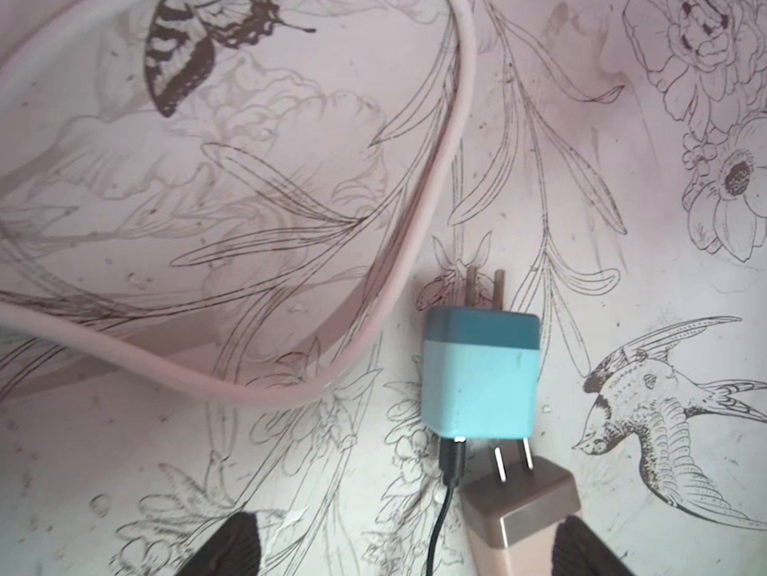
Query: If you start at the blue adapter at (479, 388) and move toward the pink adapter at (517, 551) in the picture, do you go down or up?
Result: down
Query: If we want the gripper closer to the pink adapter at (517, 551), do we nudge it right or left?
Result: right
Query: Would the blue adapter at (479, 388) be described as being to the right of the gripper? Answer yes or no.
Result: yes
